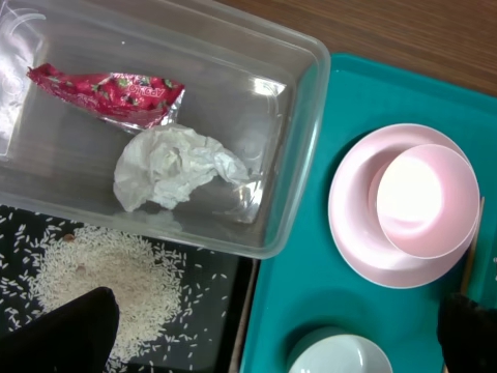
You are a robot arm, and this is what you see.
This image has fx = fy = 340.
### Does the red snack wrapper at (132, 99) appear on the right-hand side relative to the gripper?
no

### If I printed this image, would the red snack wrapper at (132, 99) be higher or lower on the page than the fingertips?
higher

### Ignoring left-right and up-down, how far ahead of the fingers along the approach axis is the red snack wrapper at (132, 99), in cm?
25.8

